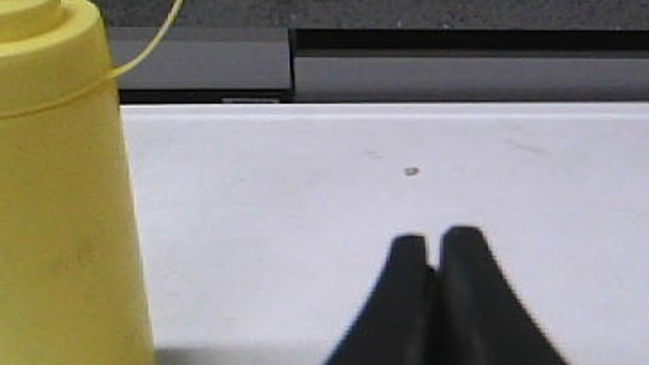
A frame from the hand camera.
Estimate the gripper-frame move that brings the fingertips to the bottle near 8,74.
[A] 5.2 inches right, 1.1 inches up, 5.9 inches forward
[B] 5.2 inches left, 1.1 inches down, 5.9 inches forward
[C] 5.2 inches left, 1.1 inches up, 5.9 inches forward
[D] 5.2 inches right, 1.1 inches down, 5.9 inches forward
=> [B] 5.2 inches left, 1.1 inches down, 5.9 inches forward
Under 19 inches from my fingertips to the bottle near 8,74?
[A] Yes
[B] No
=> [A] Yes
